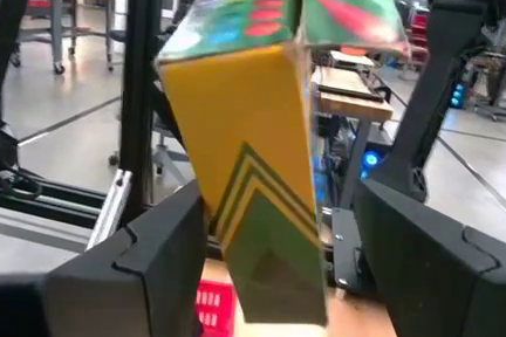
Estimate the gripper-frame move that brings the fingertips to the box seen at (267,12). Left: 0.7 centimetres / up: 5.1 centimetres / back: 1.1 centimetres.
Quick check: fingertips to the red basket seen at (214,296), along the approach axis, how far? 22.9 centimetres.
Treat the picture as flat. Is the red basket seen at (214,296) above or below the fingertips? Below.
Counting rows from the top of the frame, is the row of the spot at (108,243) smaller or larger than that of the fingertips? Larger.
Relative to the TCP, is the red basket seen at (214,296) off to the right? No.
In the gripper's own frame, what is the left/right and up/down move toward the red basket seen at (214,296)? Left: 5.1 centimetres / down: 26.0 centimetres.
